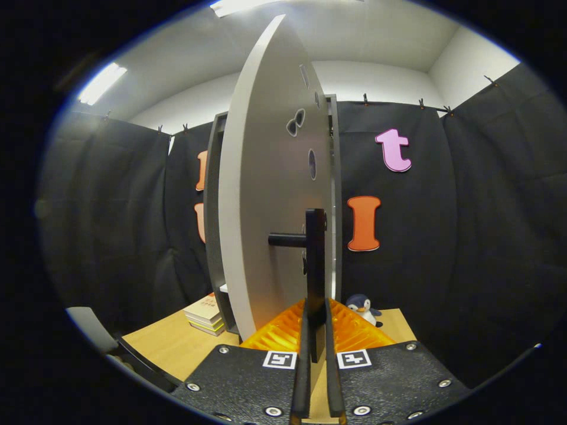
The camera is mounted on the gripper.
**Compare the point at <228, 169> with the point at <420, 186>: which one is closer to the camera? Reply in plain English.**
The point at <228, 169>, it seems.

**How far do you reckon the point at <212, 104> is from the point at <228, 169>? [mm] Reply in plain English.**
About 1583 millimetres.

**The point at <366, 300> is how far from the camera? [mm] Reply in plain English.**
Somewhere near 588 millimetres.

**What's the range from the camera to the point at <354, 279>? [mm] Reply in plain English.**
It's roughly 842 millimetres from the lens.

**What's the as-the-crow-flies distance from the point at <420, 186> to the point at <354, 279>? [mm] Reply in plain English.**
Approximately 622 millimetres.

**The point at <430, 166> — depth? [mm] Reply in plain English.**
About 737 millimetres from the camera.

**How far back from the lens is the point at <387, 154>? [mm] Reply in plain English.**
807 millimetres from the camera.

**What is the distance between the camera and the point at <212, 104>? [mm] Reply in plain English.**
Roughly 1237 millimetres.

